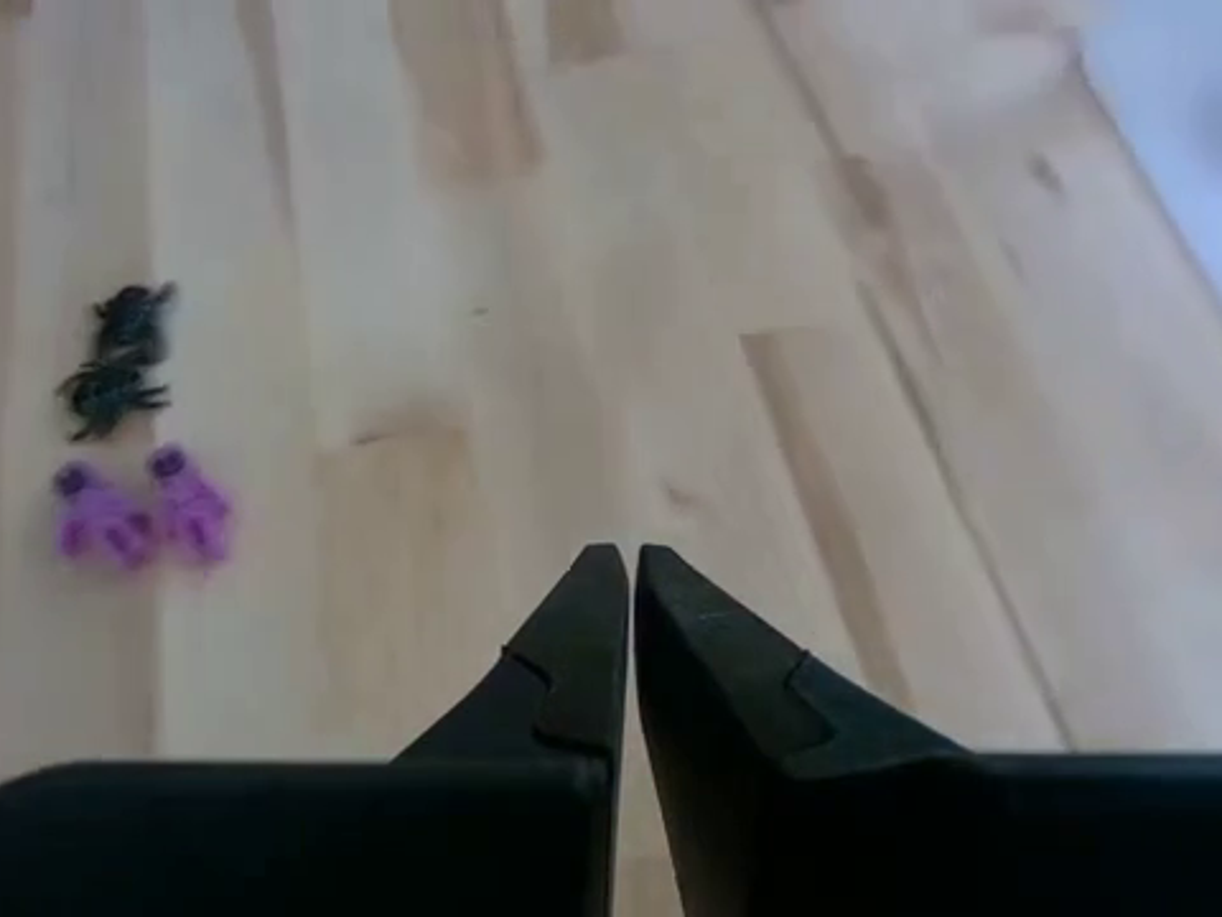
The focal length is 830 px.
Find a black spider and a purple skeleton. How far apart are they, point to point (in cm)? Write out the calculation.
Black spider: at (108, 393), depth: about 24.1 cm
Purple skeleton: at (194, 508), depth: about 22.0 cm
Gap in the image plane: about 4.7 cm
Depth gap = 24.1 - 22.0 = 2.1 cm
Straight-line distance = sqrt(gap in the image plane^2 + depth gap^2) = sqrt(4.7^2 + 2.1^2) = 5.1 cm
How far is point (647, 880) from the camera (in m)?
0.193
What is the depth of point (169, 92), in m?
0.297
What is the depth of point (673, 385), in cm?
25.0
